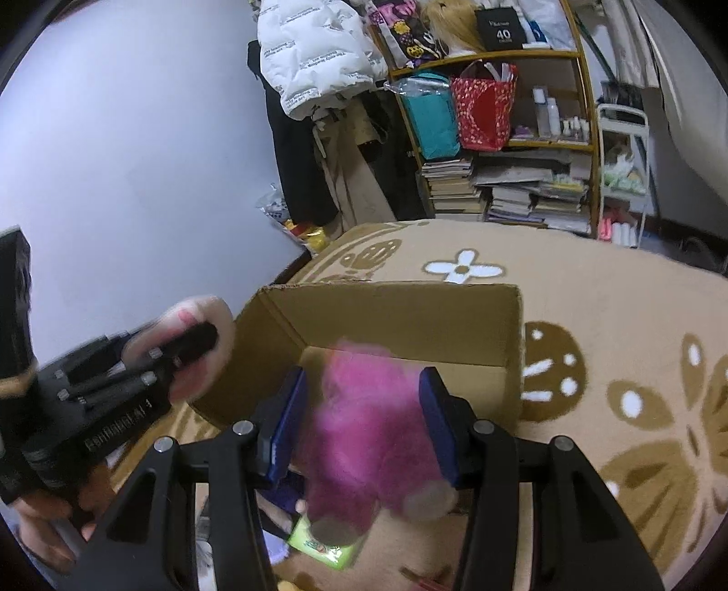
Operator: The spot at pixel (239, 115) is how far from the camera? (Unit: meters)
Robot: That's 0.930 meters.
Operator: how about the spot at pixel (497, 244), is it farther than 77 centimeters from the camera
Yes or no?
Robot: no
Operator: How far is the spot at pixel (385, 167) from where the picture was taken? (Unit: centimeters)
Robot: Close to 105.3 centimeters.
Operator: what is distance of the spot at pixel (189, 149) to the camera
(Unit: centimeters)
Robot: Close to 83.4 centimeters.
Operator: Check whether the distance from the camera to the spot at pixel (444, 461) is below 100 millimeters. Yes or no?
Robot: yes
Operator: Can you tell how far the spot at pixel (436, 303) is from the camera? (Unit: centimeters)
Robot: About 20.6 centimeters from the camera.
